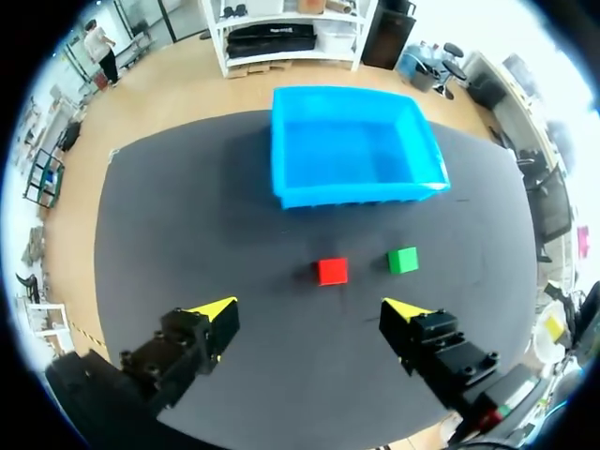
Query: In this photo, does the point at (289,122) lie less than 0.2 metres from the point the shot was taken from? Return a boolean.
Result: false
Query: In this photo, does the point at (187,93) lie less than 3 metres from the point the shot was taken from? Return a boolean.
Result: true
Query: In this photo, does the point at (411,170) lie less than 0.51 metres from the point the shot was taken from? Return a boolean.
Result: true
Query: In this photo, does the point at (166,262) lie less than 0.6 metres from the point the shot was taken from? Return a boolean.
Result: true
